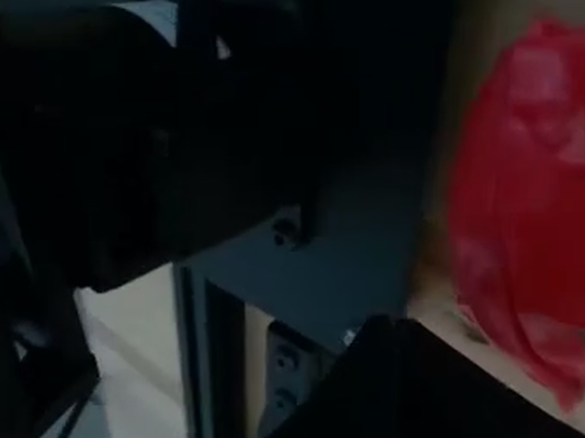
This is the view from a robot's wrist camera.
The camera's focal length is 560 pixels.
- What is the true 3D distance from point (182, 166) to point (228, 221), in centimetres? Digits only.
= 1.6
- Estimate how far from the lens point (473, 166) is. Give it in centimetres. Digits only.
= 9.3
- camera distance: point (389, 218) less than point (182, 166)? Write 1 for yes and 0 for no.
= 0
